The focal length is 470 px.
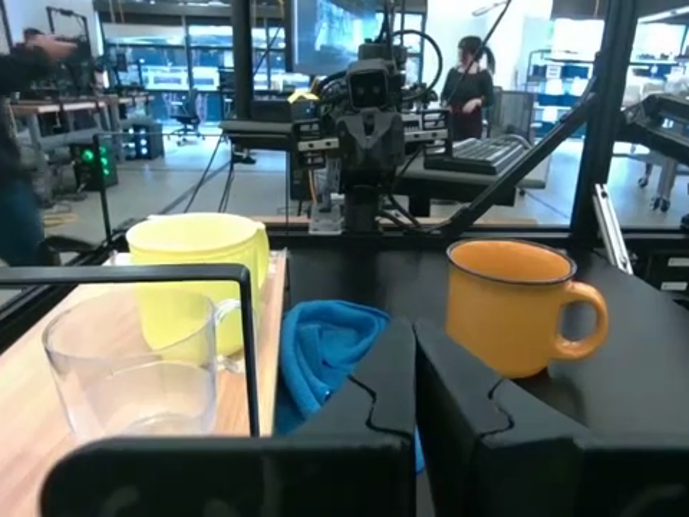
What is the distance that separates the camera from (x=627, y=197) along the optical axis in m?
3.60

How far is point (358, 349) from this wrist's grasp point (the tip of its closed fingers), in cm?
30.9

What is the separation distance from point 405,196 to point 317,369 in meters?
0.69

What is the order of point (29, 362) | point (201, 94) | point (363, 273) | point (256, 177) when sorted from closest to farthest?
point (29, 362)
point (363, 273)
point (256, 177)
point (201, 94)

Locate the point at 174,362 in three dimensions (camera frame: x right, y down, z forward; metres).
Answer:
(-0.072, 0.045, 0.202)

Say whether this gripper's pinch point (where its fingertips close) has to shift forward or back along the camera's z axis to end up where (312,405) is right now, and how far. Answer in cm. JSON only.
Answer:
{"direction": "forward", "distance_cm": 20.7}

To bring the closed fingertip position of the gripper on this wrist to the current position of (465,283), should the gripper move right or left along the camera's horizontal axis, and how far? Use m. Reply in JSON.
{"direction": "right", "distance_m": 0.083}

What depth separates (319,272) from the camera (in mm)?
612

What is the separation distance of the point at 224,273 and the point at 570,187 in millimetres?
825

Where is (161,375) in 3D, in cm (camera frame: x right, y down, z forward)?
(-7.7, 5.0, 20.0)

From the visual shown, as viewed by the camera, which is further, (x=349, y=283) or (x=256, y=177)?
(x=256, y=177)

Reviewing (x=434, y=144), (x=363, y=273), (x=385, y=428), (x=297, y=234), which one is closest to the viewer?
(x=385, y=428)

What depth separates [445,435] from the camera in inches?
2.91

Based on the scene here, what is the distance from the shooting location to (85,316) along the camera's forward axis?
0.754 ft

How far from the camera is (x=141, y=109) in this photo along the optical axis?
4.45 meters

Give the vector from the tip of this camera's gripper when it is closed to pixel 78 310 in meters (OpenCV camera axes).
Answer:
(-0.144, 0.005, 0.120)

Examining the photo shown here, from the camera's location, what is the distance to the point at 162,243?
11.69 inches

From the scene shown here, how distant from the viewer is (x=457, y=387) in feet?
0.23

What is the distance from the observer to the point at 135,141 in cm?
441.6

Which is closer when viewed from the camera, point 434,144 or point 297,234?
point 434,144

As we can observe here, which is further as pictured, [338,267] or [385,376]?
[338,267]

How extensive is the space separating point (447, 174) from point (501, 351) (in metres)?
0.63

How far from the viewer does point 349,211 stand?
716 mm

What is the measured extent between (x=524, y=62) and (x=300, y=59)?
3985 millimetres

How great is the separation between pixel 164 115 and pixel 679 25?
4698 mm

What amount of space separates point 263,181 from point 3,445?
3.48 m

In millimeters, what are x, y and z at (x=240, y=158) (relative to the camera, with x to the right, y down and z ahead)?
(-267, -258, 1219)
